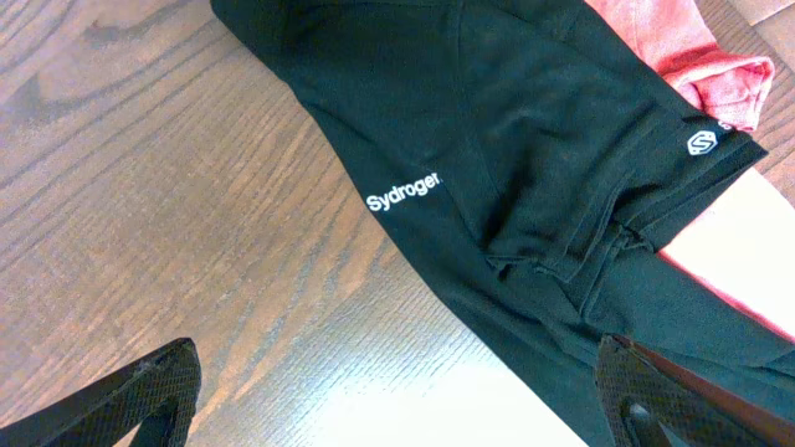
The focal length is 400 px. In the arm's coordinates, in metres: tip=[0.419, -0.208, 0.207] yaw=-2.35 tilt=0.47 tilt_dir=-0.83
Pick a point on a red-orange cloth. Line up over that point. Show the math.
Red-orange cloth: at (722, 80)
Going straight down, the gripper lands at: (387, 279)
Error right in the image ≈ 0.239 m
Error up in the image ≈ 0.148 m
Image right, in the arm's axes = (cos(yaw), sin(yaw)) = (cos(-2.35), sin(-2.35)) = (-0.703, -0.711)
Image up, in the arm's axes = (-sin(yaw), cos(yaw)) = (0.711, -0.703)
Move = error right × image right + error up × image up = 0.239 × (-0.703, -0.711) + 0.148 × (0.711, -0.703) = (-0.063, -0.274) m
New position = tip + move = (0.419, -0.208) + (-0.063, -0.274) = (0.356, -0.482) m
Length of the move = √((-0.063)² + (-0.274)²) = 0.281 m
Lined up before moving (within 0.02 m)? 0.281 ≥ 0.02, so no
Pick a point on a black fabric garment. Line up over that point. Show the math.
Black fabric garment: at (514, 138)
Going straight down, the gripper lands at: (387, 279)
Error right in the image ≈ 0.092 m
Error up in the image ≈ 0.106 m
Image right, in the arm's axes = (cos(yaw), sin(yaw)) = (cos(-2.35), sin(-2.35)) = (-0.703, -0.711)
Image up, in the arm's axes = (-sin(yaw), cos(yaw)) = (0.711, -0.703)
Move = error right × image right + error up × image up = 0.092 × (-0.703, -0.711) + 0.106 × (0.711, -0.703) = (0.011, -0.140) m
New position = tip + move = (0.419, -0.208) + (0.011, -0.140) = (0.430, -0.348) m
Length of the move = √(0.011² + (-0.140)²) = 0.140 m
Lined up before moving (within 0.02 m)? 0.140 ≥ 0.02, so no
